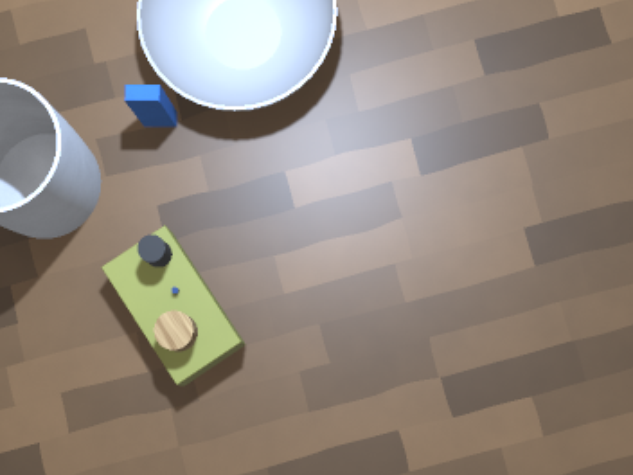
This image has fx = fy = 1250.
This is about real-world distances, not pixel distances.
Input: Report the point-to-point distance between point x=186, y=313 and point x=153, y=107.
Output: 165mm
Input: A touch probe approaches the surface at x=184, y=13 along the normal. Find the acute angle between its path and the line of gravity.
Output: 38 deg
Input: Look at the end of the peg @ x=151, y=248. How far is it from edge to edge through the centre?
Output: 22mm
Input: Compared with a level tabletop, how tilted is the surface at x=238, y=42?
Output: 0 deg
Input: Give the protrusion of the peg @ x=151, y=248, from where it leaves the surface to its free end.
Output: 35mm
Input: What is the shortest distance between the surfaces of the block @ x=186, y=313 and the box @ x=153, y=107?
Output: 89mm
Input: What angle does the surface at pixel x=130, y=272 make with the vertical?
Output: 90 deg
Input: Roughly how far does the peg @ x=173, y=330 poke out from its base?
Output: 26mm
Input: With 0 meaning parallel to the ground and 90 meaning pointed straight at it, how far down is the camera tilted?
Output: 81 deg
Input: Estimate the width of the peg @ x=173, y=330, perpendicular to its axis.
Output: 30mm
